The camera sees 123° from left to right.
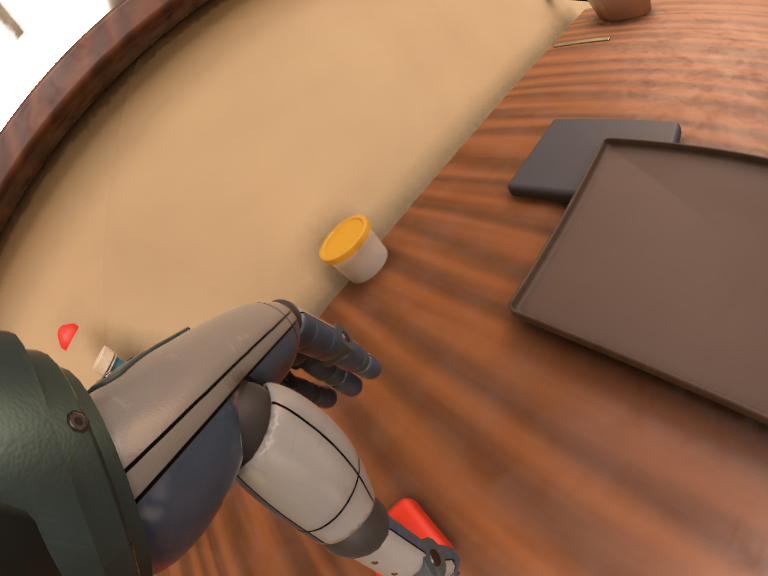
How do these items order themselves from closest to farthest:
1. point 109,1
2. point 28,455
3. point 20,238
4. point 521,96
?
point 28,455
point 109,1
point 20,238
point 521,96

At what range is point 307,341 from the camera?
13.9 centimetres

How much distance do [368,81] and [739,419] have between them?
541 mm

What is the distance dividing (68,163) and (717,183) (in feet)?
2.076

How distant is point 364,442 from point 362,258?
0.694ft

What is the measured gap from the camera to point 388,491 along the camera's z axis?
25.1 centimetres

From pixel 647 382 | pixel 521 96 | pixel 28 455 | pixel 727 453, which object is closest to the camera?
pixel 28 455

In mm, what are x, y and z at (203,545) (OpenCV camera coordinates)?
(-219, 312, 317)

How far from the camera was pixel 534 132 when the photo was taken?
1.392ft

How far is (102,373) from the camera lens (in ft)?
0.978

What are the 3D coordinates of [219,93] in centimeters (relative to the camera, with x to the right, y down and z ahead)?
(-19.4, -23.0, 34.9)

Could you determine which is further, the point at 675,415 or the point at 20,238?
the point at 20,238

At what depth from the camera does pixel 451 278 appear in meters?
0.357

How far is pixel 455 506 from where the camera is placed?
21.4cm

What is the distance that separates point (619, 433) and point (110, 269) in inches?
19.83

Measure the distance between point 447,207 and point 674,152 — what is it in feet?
0.904

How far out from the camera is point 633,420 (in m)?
0.177

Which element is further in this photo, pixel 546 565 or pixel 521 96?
pixel 521 96

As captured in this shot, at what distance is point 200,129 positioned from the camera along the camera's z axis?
0.351m

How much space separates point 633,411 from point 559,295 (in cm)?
10.2

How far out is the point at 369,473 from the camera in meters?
0.271

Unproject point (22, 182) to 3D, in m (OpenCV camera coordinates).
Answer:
(-0.380, -0.111, 0.226)

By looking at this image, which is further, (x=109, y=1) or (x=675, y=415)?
(x=109, y=1)
